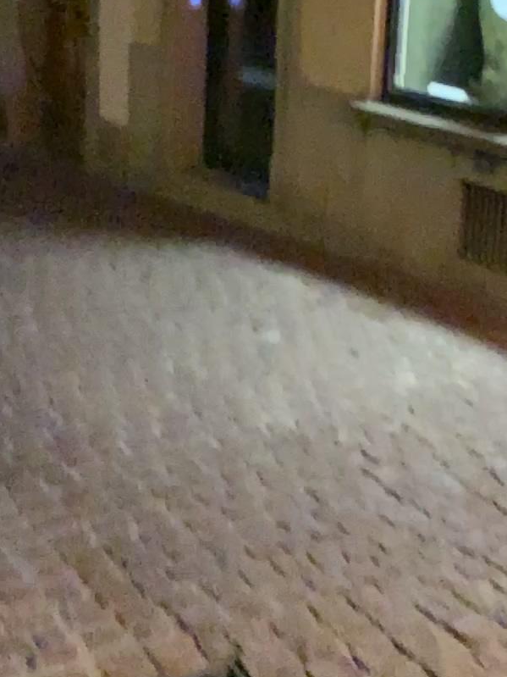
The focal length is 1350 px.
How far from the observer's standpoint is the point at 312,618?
9.92 feet

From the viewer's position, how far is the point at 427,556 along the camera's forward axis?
3294mm

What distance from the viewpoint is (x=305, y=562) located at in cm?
327

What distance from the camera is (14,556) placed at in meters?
3.31
